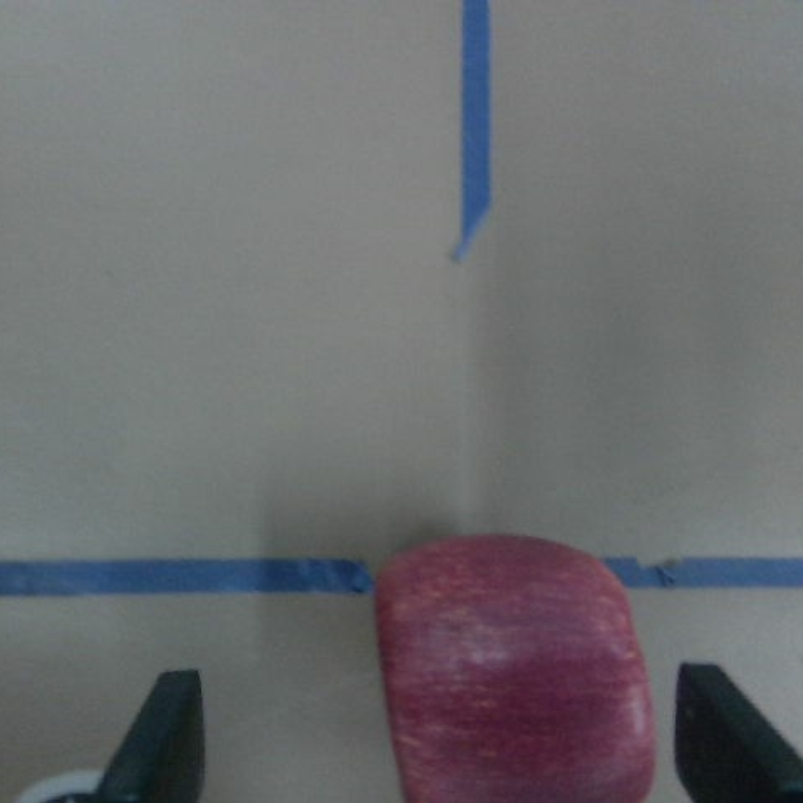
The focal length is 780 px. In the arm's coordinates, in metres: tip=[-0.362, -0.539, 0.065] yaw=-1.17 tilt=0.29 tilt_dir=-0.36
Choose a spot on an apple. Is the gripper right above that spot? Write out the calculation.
Apple: at (515, 679)
Going straight down, the gripper lands at: (399, 652)
Gap right in the picture ≈ 0.025 m
Gap up in the picture ≈ -0.005 m
Picture right, in the arm's axes = (cos(yaw), sin(yaw)) = (cos(-1.17), sin(-1.17)) = (0.390, -0.921)
Picture up, in the arm's axes = (-sin(yaw), cos(yaw)) = (0.921, 0.390)
Move = gap right × picture right + gap up × picture up = 0.025 × (0.390, -0.921) + (-0.005) × (0.921, 0.390) = (0.005, -0.025) m
New position = tip + move = (-0.362, -0.539) + (0.005, -0.025) = (-0.357, -0.564) m
Length of the move = √(0.005² + (-0.025)²) = 0.025 m
Lined up (within 0.02 m)? 0.025 ≥ 0.02, so no
